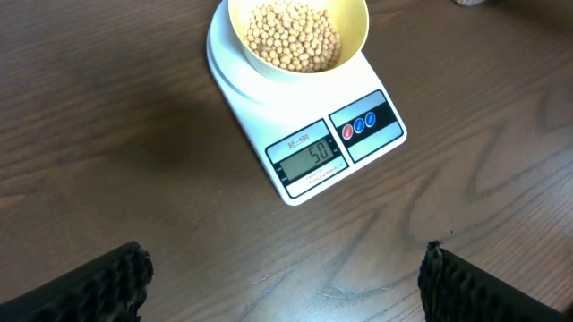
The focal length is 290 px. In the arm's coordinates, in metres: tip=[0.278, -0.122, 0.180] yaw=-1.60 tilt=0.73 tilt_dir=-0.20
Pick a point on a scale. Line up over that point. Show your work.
Scale: pixel (323, 126)
Where the gripper would land: (258, 247)
Gap right in the picture ≈ 0.059 m
Gap up in the picture ≈ 0.115 m
Picture right, in the arm's axes = (cos(yaw), sin(yaw)) = (cos(-1.60), sin(-1.60)) = (-0.029, -1.000)
Picture up, in the arm's axes = (-sin(yaw), cos(yaw)) = (1.000, -0.029)
Move = gap right × picture right + gap up × picture up = 0.059 × (-0.029, -1.000) + 0.115 × (1.000, -0.029) = (0.113, -0.062) m
Goal = tip + move = (0.278, -0.122) + (0.113, -0.062) = (0.391, -0.184) m
Distance to move = √(0.113² + (-0.062)²) = 0.129 m
Lined up to begin with (within 0.02 m)? 0.129 ≥ 0.02, so no
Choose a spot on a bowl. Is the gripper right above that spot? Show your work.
Bowl: pixel (354, 31)
Where the gripper would land: (258, 247)
Gap right in the picture ≈ 0.077 m
Gap up in the picture ≈ 0.190 m
Picture right, in the arm's axes = (cos(yaw), sin(yaw)) = (cos(-1.60), sin(-1.60)) = (-0.029, -1.000)
Picture up, in the arm's axes = (-sin(yaw), cos(yaw)) = (1.000, -0.029)
Move = gap right × picture right + gap up × picture up = 0.077 × (-0.029, -1.000) + 0.190 × (1.000, -0.029) = (0.188, -0.083) m
Goal = tip + move = (0.278, -0.122) + (0.188, -0.083) = (0.466, -0.205) m
Distance to move = √(0.188² + (-0.083)²) = 0.206 m
Lined up (within 0.02 m)? 0.206 ≥ 0.02, so no
